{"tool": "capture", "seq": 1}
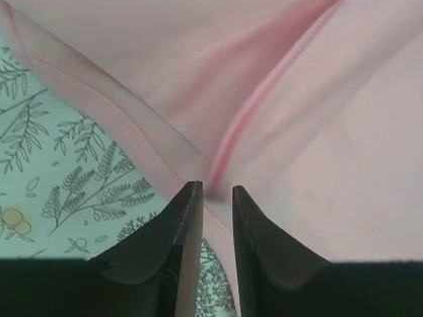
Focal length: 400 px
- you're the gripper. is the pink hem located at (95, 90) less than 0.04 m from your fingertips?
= nope
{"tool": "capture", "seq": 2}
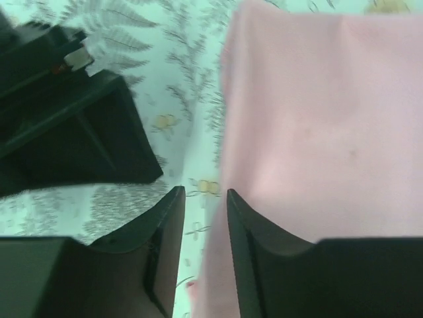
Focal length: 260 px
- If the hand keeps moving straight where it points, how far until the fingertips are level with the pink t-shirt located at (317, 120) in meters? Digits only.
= 0.055
